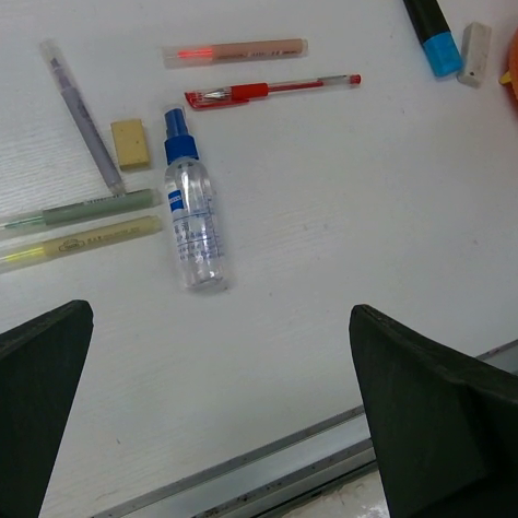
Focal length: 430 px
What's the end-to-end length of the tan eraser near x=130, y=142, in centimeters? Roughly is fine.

Looks like 3 centimeters.

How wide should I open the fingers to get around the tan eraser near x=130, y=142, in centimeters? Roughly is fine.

Around 2 centimeters across.

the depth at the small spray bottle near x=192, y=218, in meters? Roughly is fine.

The camera is 0.29 meters from the small spray bottle near x=192, y=218.

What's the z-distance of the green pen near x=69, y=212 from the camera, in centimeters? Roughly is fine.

Approximately 29 centimeters.

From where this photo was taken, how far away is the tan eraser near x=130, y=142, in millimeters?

304 millimeters or so.

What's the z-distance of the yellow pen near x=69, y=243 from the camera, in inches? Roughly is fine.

The yellow pen near x=69, y=243 sits about 12 inches away.

